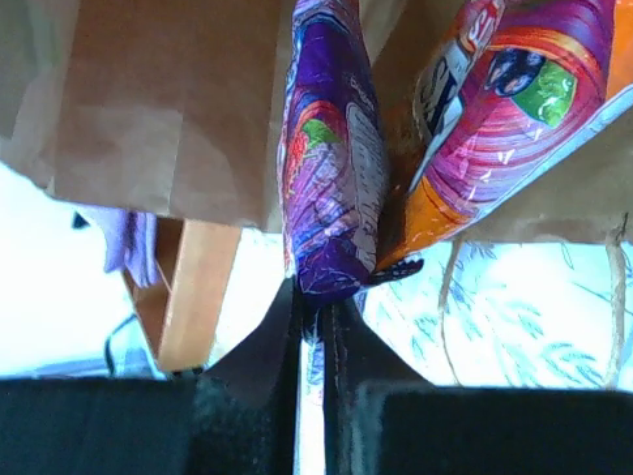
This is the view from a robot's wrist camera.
Next: the purple packet at (x=333, y=127) or the orange-pink packet at (x=548, y=61), which is closer to the camera?
Answer:
orange-pink packet
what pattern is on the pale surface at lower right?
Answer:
It has a light blue leafy or floral print on a whitish background.
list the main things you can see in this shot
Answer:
Black gripper jaws, two shiny colorful packets, brown paper with cord-like handles, a pale leaf-print surface, a wooden open-sided piece and some lavender fabric.
Depth-wise, the spot at pixel (x=513, y=260) or the spot at pixel (x=227, y=248): which comes first?
Answer:
spot at pixel (x=513, y=260)
Which is closer to the camera if you compare the spot at pixel (x=41, y=420) and the spot at pixel (x=306, y=174)?
Answer:
spot at pixel (x=41, y=420)
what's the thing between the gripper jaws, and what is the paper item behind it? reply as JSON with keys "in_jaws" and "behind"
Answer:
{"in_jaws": "shiny purple packet", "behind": "brown paper bag"}
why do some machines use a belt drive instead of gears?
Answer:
Belts run quieter, need no lubrication and can absorb shock or span a longer gap between shafts.
